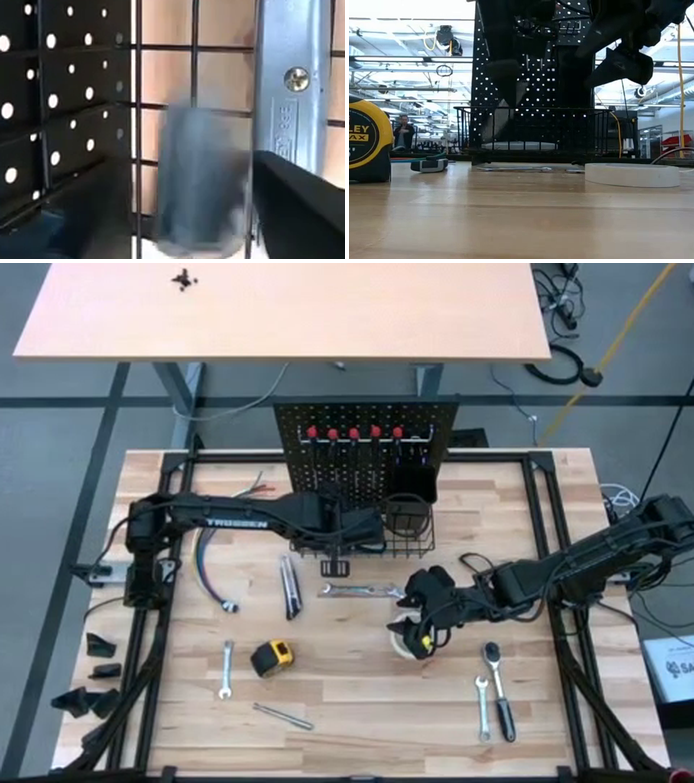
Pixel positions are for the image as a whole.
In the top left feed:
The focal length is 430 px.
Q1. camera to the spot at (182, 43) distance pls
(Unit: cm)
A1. 21.8 cm

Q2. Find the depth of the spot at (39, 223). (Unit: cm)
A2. 6.7 cm

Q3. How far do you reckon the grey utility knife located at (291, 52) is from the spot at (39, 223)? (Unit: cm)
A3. 12.7 cm

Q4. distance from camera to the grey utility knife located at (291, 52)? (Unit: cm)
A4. 16.6 cm

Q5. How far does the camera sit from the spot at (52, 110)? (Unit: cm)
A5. 18.4 cm

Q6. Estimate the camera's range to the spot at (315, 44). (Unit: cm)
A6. 16.2 cm

